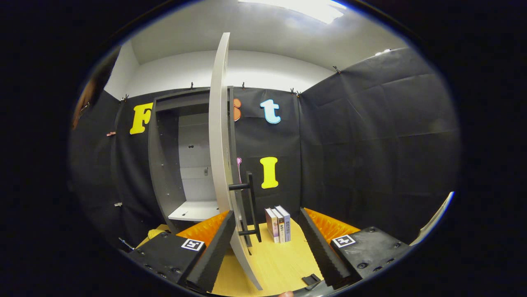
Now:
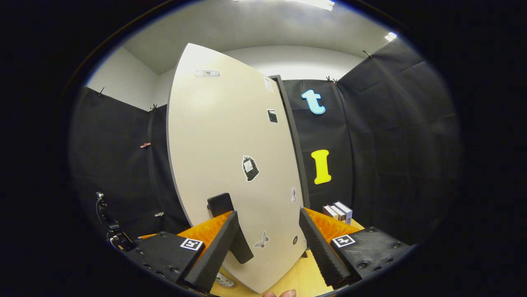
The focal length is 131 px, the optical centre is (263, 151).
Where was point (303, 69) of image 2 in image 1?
[270, 78]
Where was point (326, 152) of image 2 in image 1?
[275, 159]
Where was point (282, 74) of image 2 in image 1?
[247, 81]
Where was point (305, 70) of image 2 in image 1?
[272, 80]
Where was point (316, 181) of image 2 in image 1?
[263, 186]
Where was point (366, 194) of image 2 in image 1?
[312, 202]
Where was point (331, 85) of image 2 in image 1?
[293, 96]
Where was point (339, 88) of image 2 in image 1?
[300, 100]
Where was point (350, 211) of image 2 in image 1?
[287, 215]
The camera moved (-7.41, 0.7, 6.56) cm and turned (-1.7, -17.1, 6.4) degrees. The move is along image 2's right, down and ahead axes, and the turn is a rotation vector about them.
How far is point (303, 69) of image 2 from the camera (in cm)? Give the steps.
Same point in image 1: (270, 78)
Lens distortion: too large to triangulate
Depth by eye ≈ 102.1 cm
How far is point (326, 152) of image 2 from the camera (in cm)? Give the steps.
Same point in image 1: (275, 159)
Lens distortion: small
Corrected for the turn = (275, 159) rotated by (1.7, 17.1, -6.4) degrees = (317, 152)
Shift in x = 317 - 326 = -9 px, too small to triangulate
Depth by eye ≈ 93.3 cm
